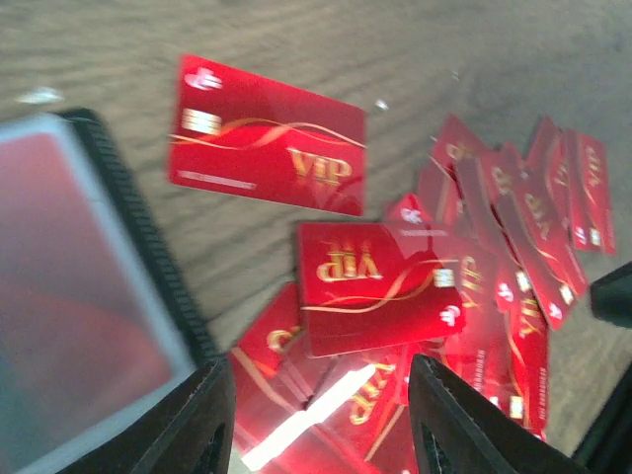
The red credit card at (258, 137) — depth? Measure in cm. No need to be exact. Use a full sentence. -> The depth of the red credit card at (258, 137) is 16 centimeters.
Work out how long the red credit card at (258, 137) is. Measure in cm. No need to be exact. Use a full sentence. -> A ruler laid along the red credit card at (258, 137) would read about 8 centimeters.
